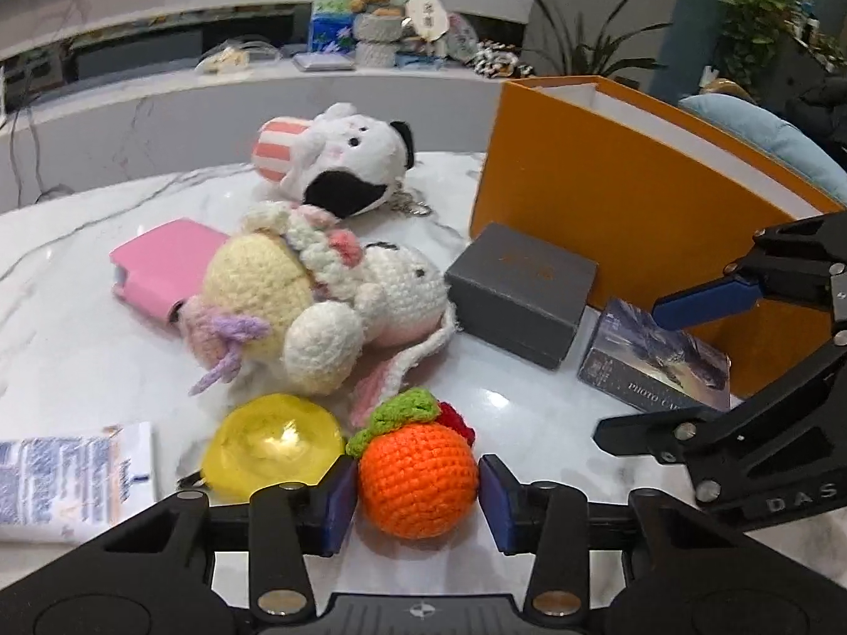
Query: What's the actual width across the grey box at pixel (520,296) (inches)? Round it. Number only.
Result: 3
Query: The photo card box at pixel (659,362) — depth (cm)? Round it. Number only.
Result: 23
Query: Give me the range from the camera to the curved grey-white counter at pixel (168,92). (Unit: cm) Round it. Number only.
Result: 89
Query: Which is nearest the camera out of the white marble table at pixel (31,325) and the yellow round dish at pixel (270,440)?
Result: yellow round dish
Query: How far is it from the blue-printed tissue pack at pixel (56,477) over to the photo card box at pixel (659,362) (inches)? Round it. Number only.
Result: 11
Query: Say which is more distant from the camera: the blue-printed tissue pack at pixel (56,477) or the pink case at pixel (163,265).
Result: pink case
